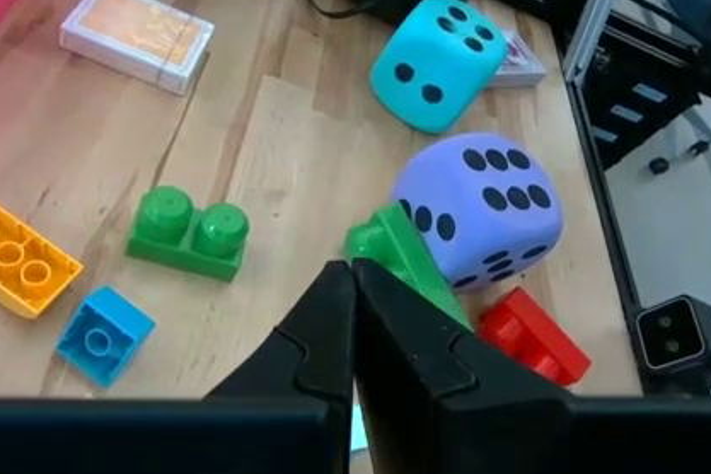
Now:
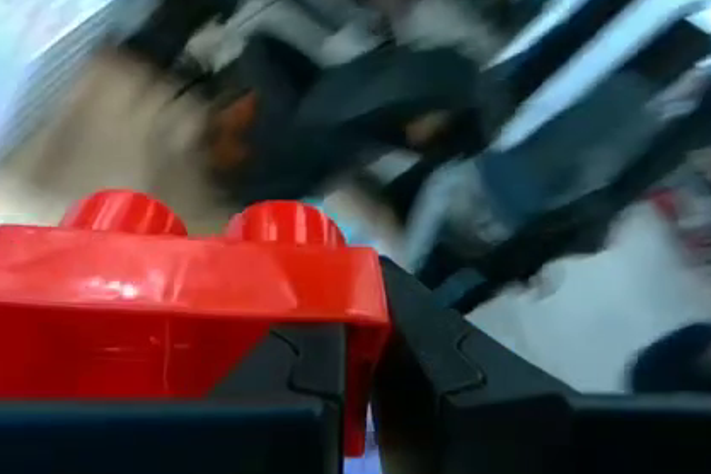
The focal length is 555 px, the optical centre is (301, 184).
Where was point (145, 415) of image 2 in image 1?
on the gripper
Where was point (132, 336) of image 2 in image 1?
moved
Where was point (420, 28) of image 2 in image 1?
out of view
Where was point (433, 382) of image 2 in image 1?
on the gripper
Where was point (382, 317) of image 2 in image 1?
on the gripper
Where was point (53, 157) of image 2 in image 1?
out of view
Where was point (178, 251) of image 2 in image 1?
moved
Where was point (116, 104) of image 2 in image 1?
out of view
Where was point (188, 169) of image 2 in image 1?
out of view
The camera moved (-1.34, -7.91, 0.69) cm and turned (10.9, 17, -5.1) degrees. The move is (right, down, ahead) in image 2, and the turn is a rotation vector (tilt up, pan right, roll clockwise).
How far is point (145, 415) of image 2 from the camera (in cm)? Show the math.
Match in image 1: it moves with the camera, so can't triangulate
Depth ≈ 3.5 cm
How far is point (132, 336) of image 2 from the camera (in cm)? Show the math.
Match in image 1: it moved, so can't triangulate
Depth ≈ 7.8 cm
